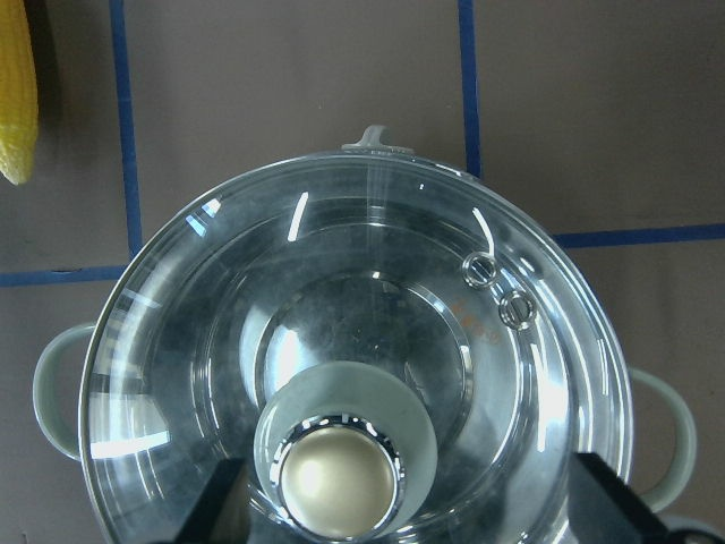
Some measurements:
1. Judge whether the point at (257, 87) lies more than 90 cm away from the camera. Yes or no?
No.
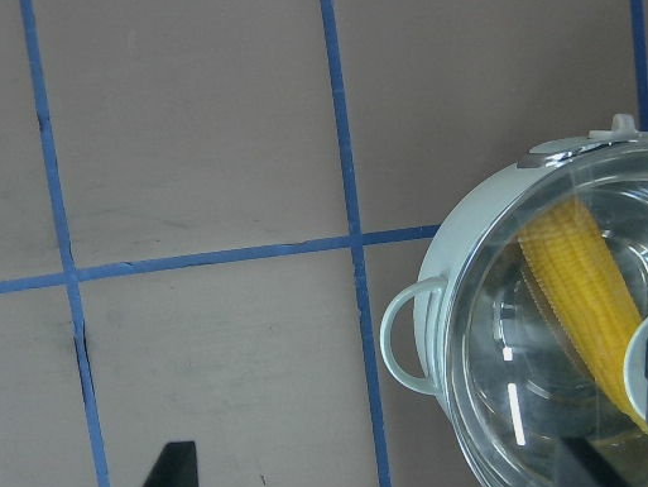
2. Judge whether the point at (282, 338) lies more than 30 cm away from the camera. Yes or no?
Yes.
